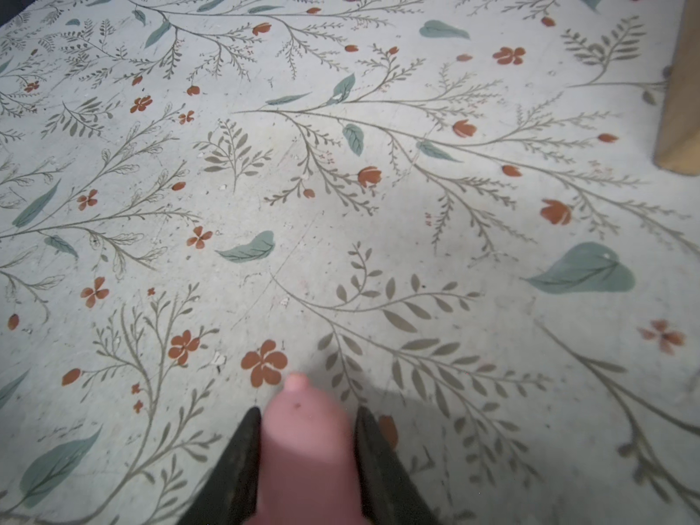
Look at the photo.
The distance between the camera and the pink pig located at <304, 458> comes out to 7.7 cm.
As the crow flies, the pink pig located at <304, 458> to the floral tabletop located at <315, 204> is 9.7 cm.
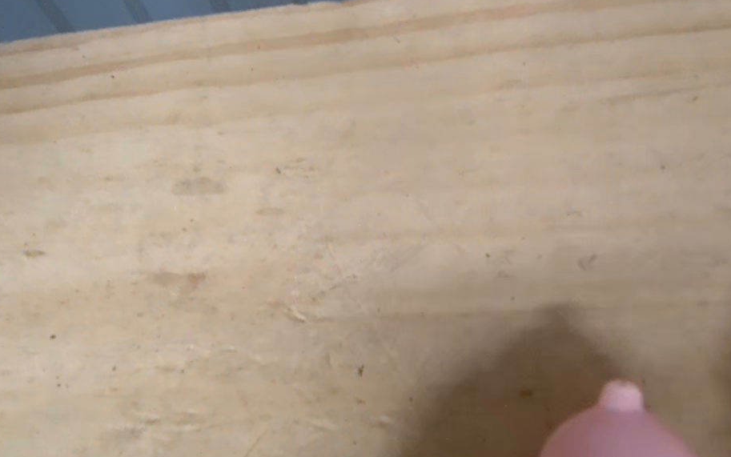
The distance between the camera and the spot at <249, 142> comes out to 17.1 cm.
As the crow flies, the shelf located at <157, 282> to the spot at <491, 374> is 9.3 cm.
